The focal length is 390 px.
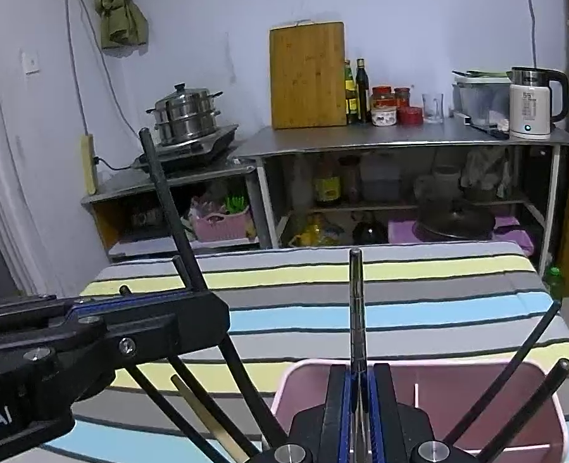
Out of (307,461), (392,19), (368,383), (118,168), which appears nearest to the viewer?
(307,461)

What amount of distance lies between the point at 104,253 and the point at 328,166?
1.010m

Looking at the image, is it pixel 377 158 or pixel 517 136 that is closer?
pixel 517 136

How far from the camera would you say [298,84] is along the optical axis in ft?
5.048

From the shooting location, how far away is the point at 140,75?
1677mm

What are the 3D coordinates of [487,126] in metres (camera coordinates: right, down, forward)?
(0.706, -0.397, 1.228)

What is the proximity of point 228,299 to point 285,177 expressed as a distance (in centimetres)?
106.5

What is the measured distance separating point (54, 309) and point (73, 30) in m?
1.688

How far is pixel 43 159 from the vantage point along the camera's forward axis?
1220mm

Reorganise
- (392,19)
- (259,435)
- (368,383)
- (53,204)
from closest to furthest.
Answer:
(368,383) < (259,435) < (53,204) < (392,19)

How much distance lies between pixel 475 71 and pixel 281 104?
0.791 meters

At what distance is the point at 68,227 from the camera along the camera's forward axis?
1.355 metres

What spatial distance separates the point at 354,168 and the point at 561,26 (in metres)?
1.156

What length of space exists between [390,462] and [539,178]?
1583 millimetres

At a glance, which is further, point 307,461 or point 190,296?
point 190,296

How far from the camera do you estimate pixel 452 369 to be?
19.0 cm

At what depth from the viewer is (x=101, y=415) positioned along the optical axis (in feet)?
1.249

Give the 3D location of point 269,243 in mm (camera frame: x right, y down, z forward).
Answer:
(-55, 43, 1414)

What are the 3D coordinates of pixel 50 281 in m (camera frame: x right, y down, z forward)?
(-0.902, 0.154, 1.283)

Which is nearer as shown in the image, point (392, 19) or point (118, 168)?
point (392, 19)

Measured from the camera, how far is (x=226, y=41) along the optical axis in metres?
1.566

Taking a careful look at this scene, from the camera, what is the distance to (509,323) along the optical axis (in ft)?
1.271

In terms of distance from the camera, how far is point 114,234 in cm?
157.5
